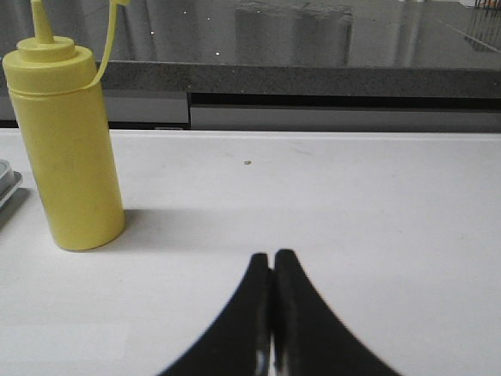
**how far is the yellow bottle near (52, 77) in front of gripper along the direction its pointing**
19.9 cm

**How far must I translate sideways so my jaws align with the yellow bottle near (52, 77)?**
left by 15.6 cm

